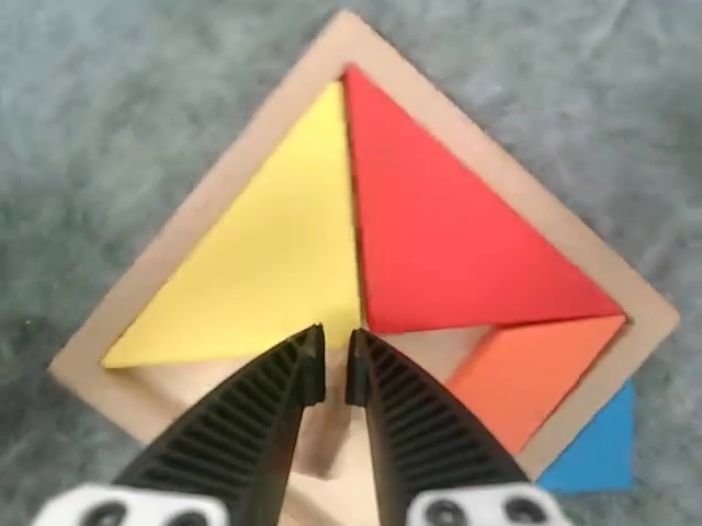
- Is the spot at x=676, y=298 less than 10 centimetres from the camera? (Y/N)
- N
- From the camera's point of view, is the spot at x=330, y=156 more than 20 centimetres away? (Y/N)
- N
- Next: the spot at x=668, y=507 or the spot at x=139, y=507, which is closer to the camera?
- The spot at x=139, y=507
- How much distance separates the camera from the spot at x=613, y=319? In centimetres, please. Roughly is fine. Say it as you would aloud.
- Thirteen centimetres
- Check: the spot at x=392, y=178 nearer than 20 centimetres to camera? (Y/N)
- Y
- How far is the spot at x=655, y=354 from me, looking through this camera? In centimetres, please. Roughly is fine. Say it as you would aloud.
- Fifteen centimetres
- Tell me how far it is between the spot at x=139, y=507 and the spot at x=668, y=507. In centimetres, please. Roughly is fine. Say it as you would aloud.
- Sixteen centimetres
